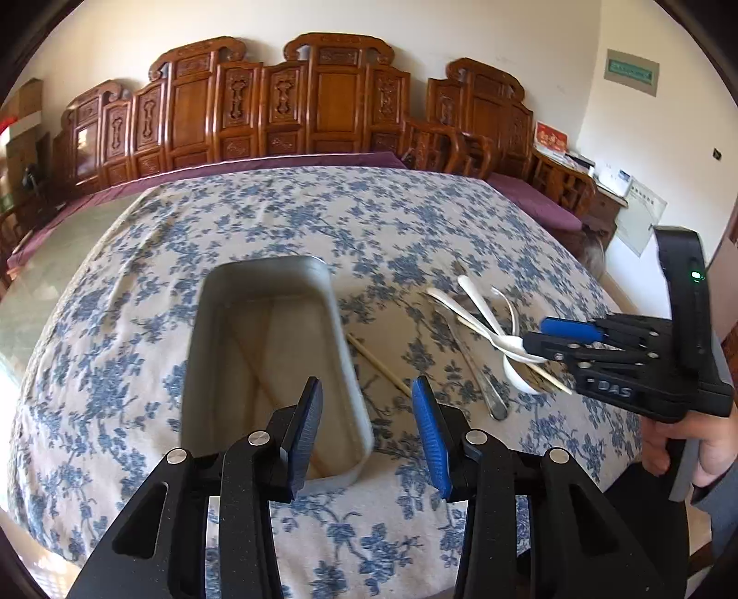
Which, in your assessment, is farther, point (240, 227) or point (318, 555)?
point (240, 227)

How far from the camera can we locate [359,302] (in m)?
0.318

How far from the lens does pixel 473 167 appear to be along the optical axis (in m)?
0.929

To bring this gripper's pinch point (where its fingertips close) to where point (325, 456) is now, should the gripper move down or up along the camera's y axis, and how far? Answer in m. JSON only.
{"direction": "down", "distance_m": 0.074}

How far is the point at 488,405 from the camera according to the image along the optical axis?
0.236m

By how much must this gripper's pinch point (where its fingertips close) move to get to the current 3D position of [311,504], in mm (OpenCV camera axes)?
(-40, 101, 35)

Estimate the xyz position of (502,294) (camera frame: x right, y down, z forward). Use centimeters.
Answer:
(18.5, -2.6, 35.9)

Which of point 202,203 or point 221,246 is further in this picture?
point 202,203

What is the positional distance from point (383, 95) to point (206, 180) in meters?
0.994

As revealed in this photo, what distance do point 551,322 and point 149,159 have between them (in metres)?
1.636

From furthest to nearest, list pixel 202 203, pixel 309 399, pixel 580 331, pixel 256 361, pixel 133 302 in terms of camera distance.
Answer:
pixel 202 203, pixel 133 302, pixel 256 361, pixel 580 331, pixel 309 399

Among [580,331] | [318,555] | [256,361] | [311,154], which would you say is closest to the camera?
[318,555]

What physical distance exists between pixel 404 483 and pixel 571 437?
0.599 ft

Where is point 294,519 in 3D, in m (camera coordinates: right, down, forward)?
(-0.052, 0.145, 0.155)

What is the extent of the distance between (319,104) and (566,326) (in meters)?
1.345

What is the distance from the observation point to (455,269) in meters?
0.389

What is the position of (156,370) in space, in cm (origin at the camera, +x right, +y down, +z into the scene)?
(-20.8, 5.6, 21.8)

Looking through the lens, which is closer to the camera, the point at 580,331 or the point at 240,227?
the point at 580,331

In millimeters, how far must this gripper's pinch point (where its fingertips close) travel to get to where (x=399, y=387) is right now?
121

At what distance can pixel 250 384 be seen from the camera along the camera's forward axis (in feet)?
0.748

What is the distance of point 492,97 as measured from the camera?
1.118 meters

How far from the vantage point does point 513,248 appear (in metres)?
0.467

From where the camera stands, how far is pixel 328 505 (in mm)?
167

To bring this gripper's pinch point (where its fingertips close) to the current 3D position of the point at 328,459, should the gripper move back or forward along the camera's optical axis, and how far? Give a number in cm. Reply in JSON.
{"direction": "forward", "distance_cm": 6.3}

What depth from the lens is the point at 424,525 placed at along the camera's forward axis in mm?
161

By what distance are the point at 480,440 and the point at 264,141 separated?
1.402 m

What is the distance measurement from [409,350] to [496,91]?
166.2cm
